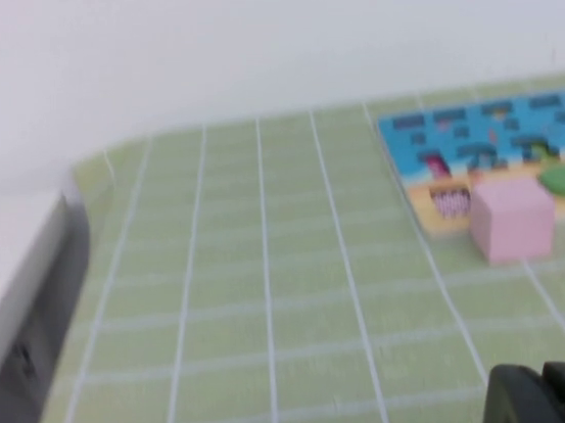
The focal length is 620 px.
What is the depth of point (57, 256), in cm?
58.9
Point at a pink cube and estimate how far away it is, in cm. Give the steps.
Position in the image: (512, 212)
Edge pixels: (470, 223), (554, 216)
Apparent size = sqrt((554 - 470)^2 + (223 - 216)^2) = 84 px
True size ≈ 4.8 cm
Distance = focal length * true size / apparent size = 620 * 4.8 / 84 = 35.4 cm
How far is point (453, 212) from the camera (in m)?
0.42
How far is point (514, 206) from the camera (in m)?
0.35
